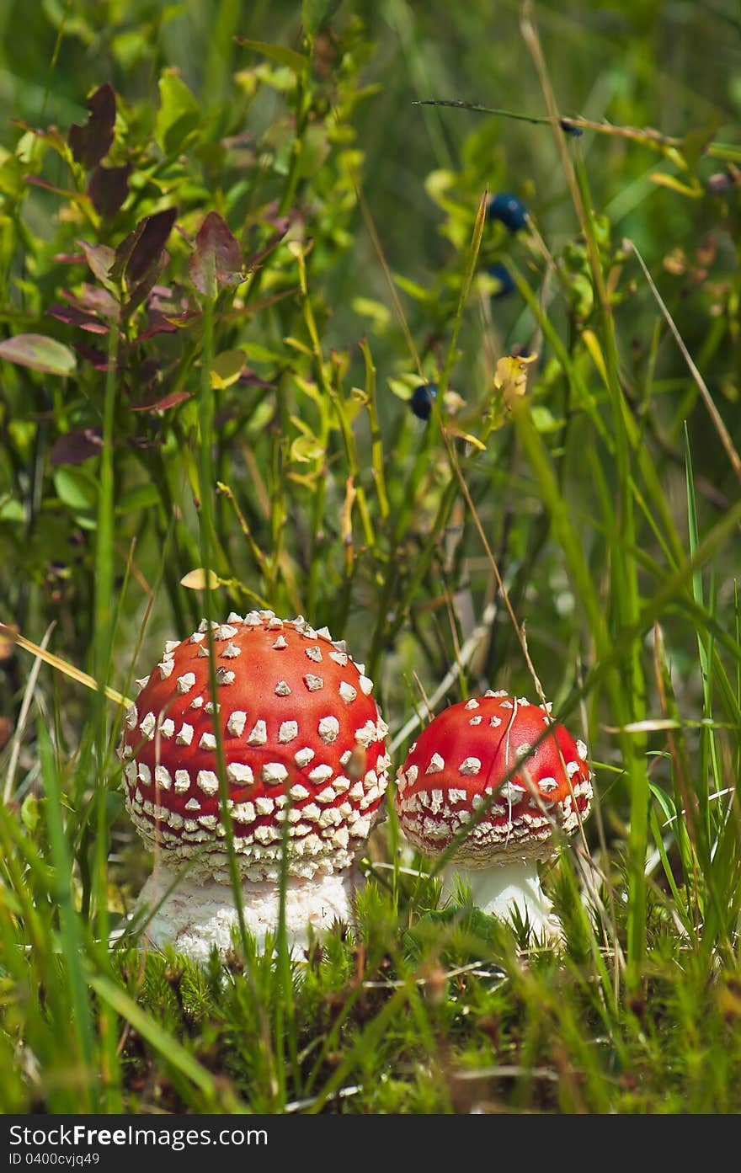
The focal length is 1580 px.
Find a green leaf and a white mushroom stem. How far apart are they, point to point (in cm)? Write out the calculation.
Green leaf: at (175, 114), depth ≈ 38.9 cm
White mushroom stem: at (262, 910), depth ≈ 35.8 cm
Gap across the image ≈ 19.1 cm
Depth gap = 38.9 - 35.8 = 3.1 cm
Total distance = sqrt(gap across the image^2 + depth gap^2) = sqrt(19.1^2 + 3.1^2) = 19.3 cm
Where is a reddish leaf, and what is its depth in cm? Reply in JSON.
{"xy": [95, 128], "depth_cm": 37.7}
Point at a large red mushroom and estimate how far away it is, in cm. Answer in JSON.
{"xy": [268, 779], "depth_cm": 34.1}
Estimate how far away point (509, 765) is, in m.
0.349
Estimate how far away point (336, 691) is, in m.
0.353
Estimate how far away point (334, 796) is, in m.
0.345
